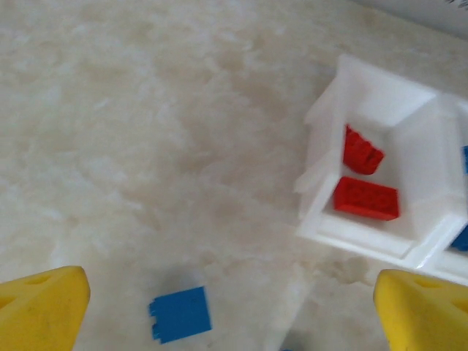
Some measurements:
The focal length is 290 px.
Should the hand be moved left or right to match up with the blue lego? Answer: Left.
